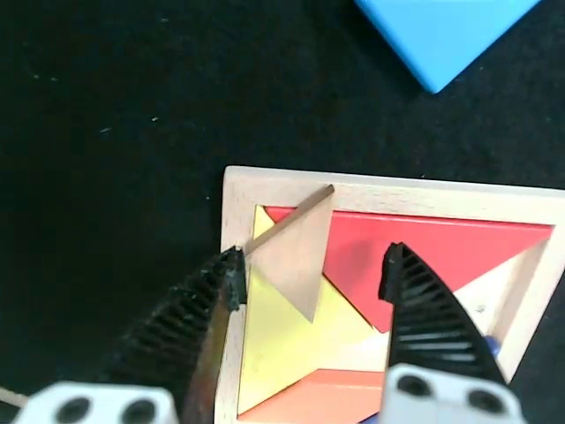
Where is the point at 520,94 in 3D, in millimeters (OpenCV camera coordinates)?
(75, -34, 124)

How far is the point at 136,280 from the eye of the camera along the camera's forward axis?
146 mm

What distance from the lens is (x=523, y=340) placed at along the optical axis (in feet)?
0.523

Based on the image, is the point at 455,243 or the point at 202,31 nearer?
the point at 202,31

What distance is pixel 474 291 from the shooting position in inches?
5.99

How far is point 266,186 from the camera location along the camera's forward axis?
12.6cm

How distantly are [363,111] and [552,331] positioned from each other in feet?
0.416

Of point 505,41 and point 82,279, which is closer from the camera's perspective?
point 505,41

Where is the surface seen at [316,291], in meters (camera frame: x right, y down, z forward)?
(0.014, 0.030, 0.143)

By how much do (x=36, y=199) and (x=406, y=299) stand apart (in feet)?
0.384

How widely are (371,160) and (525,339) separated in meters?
0.100

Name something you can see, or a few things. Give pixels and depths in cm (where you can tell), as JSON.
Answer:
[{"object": "black cloth", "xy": [107, 88], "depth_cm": 11.7}, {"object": "red triangle", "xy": [424, 252]}, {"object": "tan triangle", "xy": [296, 256], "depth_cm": 13.6}, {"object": "wooden tray", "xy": [234, 185], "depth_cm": 12.5}]

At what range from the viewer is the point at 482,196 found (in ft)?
0.429

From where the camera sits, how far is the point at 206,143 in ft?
0.412

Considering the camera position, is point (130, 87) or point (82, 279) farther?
point (82, 279)

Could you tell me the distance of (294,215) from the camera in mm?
130

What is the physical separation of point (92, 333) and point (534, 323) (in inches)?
6.72

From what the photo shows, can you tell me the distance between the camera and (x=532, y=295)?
0.150m
